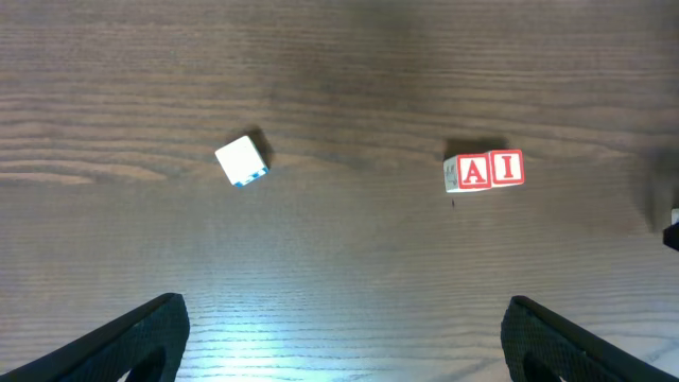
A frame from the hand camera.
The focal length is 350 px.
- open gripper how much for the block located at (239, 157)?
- 31 mm
